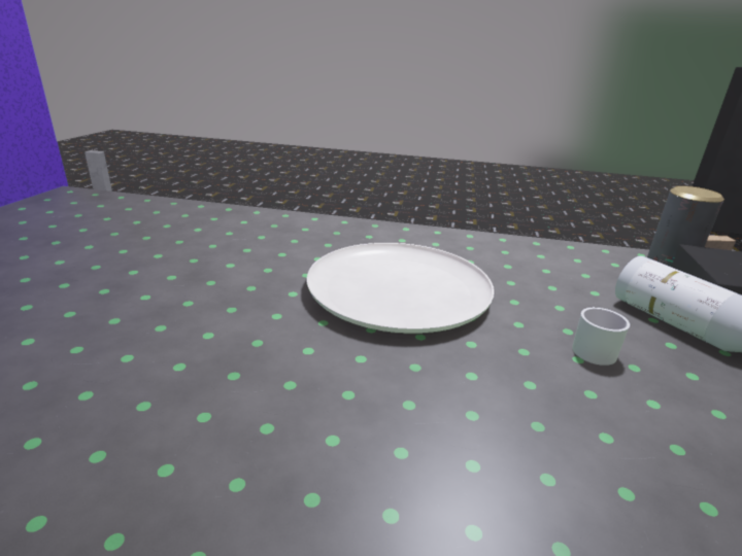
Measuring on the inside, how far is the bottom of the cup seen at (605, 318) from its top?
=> 3.9 centimetres
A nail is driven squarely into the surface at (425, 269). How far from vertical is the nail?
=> 1 degree
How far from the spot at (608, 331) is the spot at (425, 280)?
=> 24.2 centimetres
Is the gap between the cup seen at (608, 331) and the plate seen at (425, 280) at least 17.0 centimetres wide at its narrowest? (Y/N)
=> N
